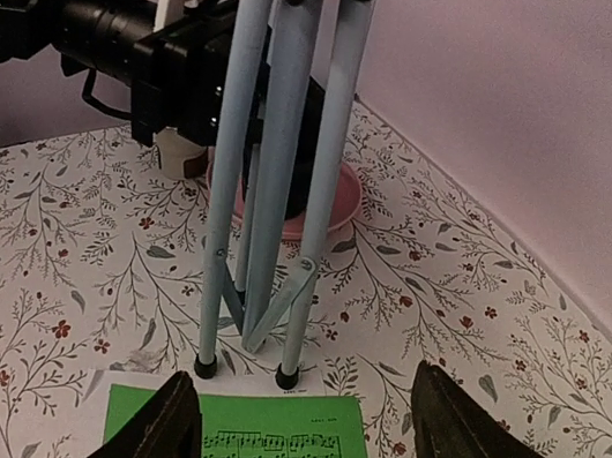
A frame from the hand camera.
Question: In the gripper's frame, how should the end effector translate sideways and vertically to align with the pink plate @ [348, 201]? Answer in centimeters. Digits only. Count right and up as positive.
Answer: [5.9, -14.1]

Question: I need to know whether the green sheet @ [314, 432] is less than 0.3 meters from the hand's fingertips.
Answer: yes

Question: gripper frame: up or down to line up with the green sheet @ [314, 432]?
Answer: down

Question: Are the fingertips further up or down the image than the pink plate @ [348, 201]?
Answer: down

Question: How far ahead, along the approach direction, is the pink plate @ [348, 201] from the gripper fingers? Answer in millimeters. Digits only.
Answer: 384

